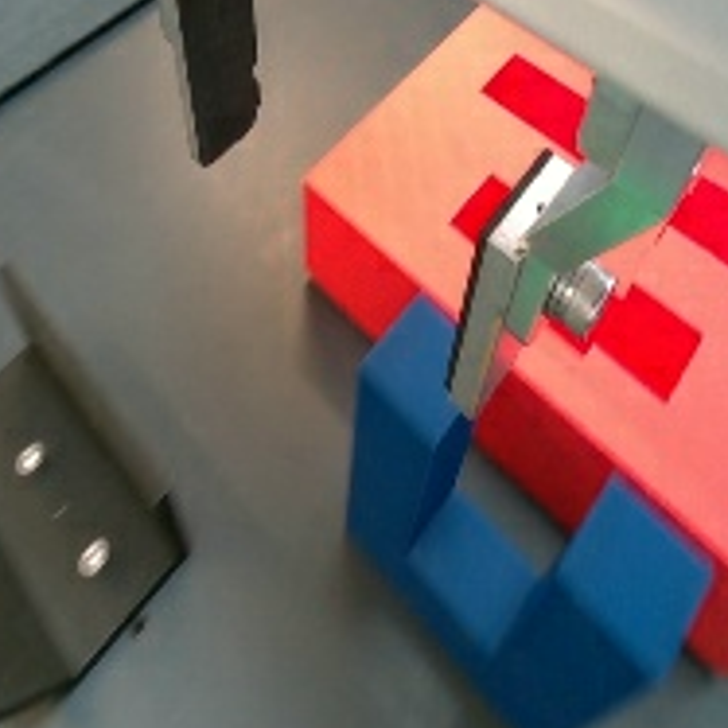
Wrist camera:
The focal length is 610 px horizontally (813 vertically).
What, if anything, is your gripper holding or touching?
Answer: It seems to be touching the blue U-shaped block.
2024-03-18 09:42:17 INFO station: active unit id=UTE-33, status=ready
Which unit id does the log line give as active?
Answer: UTE-33
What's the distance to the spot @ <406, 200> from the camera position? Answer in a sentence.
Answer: The z-distance from the camera to the spot @ <406, 200> is 282 millimetres.
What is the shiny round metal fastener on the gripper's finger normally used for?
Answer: It is normally used to hold parts firmly together.
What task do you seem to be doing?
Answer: Picking up or placing a block
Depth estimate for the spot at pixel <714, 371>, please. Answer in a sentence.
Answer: In camera coordinates, the spot at pixel <714, 371> has a depth of 251 millimetres.
